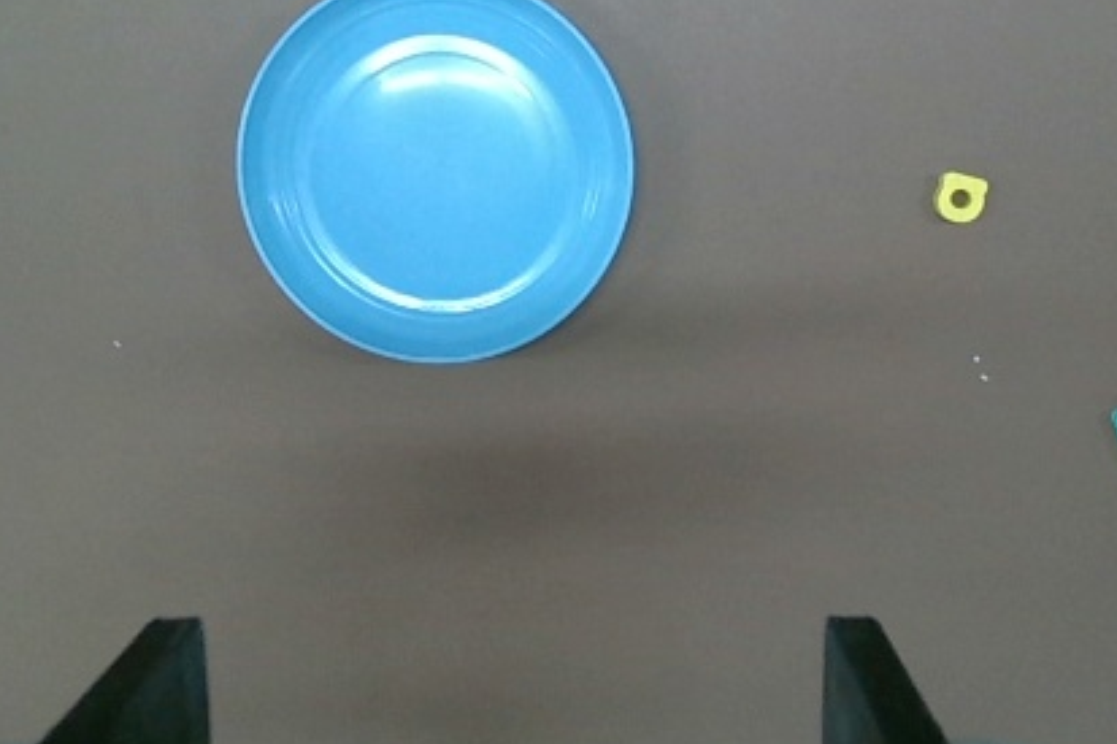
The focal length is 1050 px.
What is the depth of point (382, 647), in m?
0.583
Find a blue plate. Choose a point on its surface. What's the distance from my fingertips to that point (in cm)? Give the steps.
Where the fingertips would meet: at (518, 640), depth ≈ 16.4 cm
Blue plate: at (434, 131), depth ≈ 53.6 cm
Ahead = object depth − fingertip depth = 53.6 − 16.4 = 37.2 cm
Right of the fingertips ≈ -6.6 cm
Down from the fingertips ≈ -12.0 cm
Straight-line distance = √(ahead² + right² + down²) = √(37.2² + (-6.6)² + (-12.0)²) = 39.6 cm
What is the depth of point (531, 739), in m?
0.592
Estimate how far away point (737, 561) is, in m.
0.579
